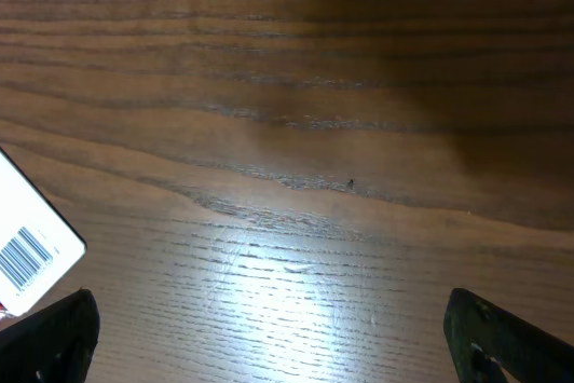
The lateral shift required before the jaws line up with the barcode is 13 centimetres left.
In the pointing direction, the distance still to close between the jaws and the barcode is 9 centimetres.
